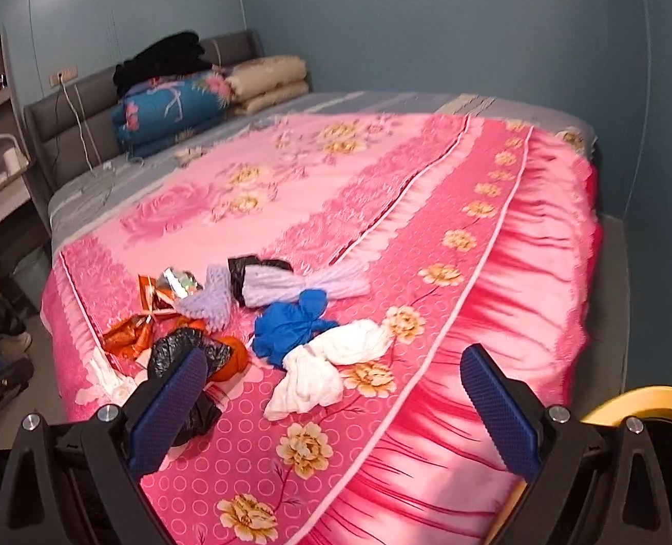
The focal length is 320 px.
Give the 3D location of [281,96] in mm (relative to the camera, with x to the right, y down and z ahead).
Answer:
(-344, -1104, 1748)

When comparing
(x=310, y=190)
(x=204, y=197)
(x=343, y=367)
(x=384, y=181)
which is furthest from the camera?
(x=204, y=197)

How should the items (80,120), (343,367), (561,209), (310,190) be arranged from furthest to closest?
(80,120) > (310,190) > (561,209) > (343,367)

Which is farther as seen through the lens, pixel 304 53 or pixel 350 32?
pixel 304 53

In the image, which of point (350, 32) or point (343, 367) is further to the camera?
point (350, 32)

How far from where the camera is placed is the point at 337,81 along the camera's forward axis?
1807mm

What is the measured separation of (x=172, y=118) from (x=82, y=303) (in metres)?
1.202

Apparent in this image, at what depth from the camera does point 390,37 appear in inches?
55.05

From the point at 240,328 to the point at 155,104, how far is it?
1396 millimetres

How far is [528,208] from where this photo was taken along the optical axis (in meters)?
0.449

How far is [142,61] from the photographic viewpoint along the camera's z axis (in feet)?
3.745

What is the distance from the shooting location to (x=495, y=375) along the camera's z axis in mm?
93

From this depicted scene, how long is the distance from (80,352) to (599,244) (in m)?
0.858

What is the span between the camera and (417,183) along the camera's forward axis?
22.30 inches

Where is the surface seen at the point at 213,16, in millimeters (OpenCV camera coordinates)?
(-956, -1966, 1700)

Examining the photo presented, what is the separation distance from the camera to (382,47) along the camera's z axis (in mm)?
1470

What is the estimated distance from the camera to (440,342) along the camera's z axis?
1.016 ft

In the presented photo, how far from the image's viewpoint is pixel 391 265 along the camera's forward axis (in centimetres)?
42.0

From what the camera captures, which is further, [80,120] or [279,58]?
[279,58]

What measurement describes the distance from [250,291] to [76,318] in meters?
0.385

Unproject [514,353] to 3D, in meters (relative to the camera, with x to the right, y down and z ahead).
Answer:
(0.181, 0.084, 0.277)

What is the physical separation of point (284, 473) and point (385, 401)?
0.112 meters

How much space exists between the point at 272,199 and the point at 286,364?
1.430 ft
